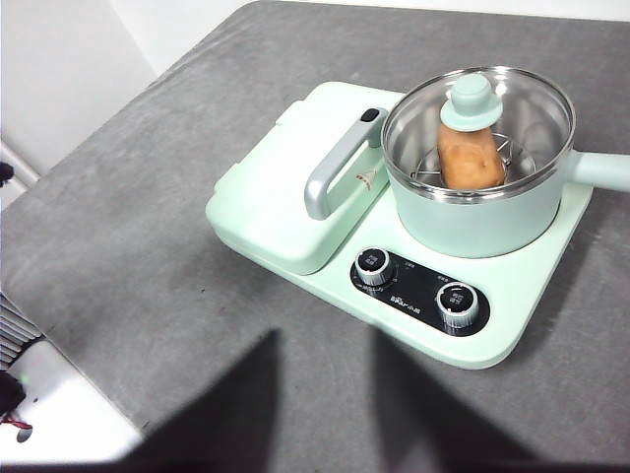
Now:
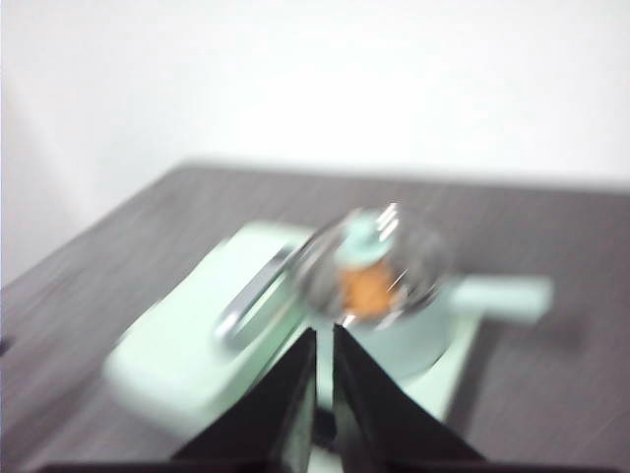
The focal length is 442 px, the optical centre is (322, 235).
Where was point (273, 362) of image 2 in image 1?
[358, 228]
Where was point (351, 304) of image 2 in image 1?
[448, 177]
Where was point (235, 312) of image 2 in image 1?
[322, 177]
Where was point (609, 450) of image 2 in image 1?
out of view
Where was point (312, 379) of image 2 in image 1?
on the gripper
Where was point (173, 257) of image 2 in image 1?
[248, 111]
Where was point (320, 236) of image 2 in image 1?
[417, 94]
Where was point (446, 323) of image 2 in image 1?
[555, 199]
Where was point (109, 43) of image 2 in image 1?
out of view
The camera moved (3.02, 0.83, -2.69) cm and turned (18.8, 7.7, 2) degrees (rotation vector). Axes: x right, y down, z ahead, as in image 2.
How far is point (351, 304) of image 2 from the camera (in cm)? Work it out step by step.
In image 1: (448, 177)
Lens distortion: small
Without the rotation = (448, 177) rotated by (-18.8, -7.7, -2) degrees = (387, 320)
Parallax in x = 387 − 351 = 36 px
Pixels from centre = 387 − 322 = 65 px
Depth = (focal length × move right − pixels from centre × move ahead) ÷ parallax = (442 × 3.02 − 65 × (-2.69)) ÷ 36 = (1334.84 − (-174.85)) ÷ 36 = 1509.69 ÷ 36 = 41.9 cm
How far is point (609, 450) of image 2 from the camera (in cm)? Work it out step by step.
In image 1: out of view, so can't triangulate
Estimated depth ≈ 38.4 cm
